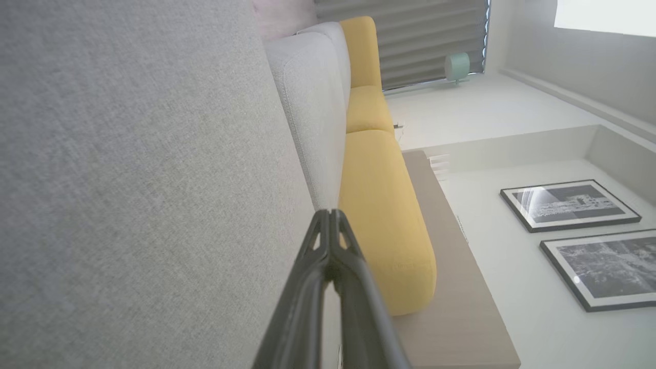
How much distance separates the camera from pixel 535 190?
1.673 metres

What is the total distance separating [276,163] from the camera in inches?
12.58

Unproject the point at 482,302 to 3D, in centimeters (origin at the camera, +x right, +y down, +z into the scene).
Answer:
(58.0, 40.2, 92.8)

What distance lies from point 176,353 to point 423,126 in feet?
8.090

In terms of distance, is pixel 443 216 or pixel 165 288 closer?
pixel 165 288

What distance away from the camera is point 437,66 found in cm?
337.2

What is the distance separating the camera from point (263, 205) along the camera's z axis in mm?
270

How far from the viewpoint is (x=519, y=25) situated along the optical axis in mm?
2854

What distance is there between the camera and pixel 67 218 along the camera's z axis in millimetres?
104

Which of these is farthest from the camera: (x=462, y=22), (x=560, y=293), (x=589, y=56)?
(x=462, y=22)

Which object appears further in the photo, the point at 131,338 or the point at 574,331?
the point at 574,331

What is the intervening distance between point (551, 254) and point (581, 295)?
25.2 cm

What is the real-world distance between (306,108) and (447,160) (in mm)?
1680

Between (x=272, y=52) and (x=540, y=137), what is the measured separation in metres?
2.149

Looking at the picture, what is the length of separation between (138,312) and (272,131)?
9.59 inches

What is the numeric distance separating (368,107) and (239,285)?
198.5cm

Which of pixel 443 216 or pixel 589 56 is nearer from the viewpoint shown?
pixel 443 216

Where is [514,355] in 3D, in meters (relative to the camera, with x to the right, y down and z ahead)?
(0.591, 0.506, 0.762)

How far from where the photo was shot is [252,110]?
0.910 ft

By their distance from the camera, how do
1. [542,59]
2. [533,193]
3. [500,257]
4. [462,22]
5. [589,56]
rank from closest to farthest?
[500,257]
[533,193]
[589,56]
[542,59]
[462,22]

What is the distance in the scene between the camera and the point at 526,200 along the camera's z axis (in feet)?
5.319

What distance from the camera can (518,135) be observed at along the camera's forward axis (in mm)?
1851

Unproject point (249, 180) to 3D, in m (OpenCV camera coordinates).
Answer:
(-0.078, -0.016, 0.248)
